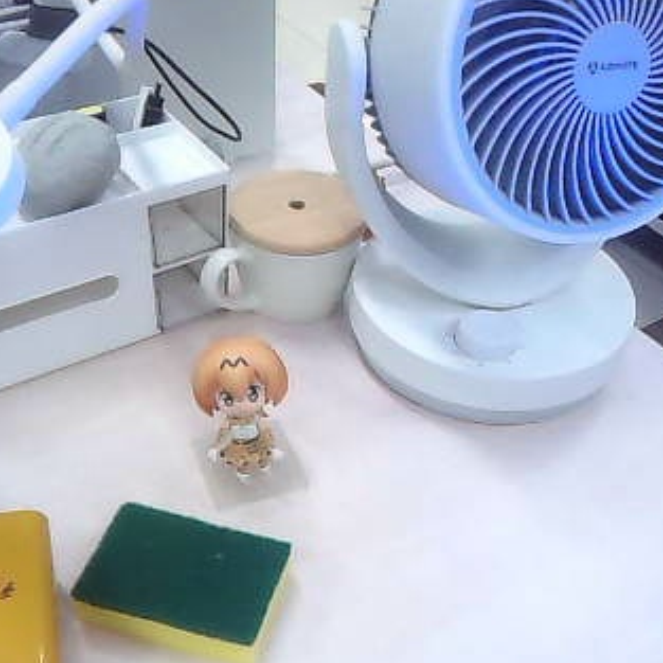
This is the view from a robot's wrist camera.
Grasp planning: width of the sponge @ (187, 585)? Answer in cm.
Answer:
Maybe 7.1 cm.
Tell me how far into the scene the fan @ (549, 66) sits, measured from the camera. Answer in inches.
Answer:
Roughly 20.2 in.
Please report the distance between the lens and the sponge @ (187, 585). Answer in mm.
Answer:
520 mm, roughly.
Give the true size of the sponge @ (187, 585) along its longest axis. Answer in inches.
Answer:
Maybe 4.1 in.
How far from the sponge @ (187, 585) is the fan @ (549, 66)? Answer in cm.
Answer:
33.9 cm
